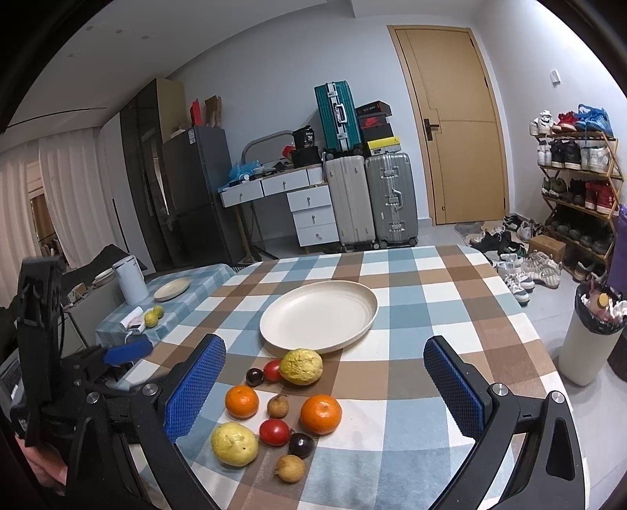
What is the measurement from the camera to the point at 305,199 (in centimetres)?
189.0

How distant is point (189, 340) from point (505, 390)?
1.654 feet

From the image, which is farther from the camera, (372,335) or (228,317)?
(228,317)

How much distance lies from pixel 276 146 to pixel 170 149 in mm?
1123

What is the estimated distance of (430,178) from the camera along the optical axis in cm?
207.9

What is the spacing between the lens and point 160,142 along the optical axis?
6.145 ft

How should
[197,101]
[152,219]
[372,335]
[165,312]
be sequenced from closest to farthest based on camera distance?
[372,335] → [165,312] → [197,101] → [152,219]

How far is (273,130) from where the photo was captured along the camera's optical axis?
2111 mm

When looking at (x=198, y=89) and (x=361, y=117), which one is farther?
(x=198, y=89)

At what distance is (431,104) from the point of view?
1738 mm

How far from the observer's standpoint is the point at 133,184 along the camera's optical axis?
6.986 ft

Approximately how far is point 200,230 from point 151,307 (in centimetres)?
151.8

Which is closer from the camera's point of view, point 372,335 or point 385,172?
point 372,335

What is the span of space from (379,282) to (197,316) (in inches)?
16.75

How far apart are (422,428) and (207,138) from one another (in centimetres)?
254.0

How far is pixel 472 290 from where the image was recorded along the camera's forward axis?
0.387m

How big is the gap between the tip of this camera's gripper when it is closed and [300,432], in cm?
16.6

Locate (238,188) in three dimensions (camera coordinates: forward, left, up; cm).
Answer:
(191.1, 74.9, 71.7)

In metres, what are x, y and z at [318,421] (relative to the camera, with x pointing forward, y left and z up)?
(0.199, 0.006, -0.144)

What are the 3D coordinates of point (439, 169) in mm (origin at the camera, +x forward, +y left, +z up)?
(2018, -1122, 997)

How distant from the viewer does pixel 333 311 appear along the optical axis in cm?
42.1

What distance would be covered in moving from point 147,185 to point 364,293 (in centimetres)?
291.0

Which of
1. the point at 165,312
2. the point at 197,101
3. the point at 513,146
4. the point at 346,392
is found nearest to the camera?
the point at 346,392

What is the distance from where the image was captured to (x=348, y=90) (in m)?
1.505

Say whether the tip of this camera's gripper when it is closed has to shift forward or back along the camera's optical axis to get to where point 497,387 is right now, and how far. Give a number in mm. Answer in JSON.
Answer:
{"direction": "back", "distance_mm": 66}

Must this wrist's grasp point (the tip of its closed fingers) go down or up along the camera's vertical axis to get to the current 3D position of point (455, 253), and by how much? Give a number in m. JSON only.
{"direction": "up", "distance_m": 0.082}

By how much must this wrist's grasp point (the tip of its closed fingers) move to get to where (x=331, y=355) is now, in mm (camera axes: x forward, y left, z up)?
(196, -9, -81)
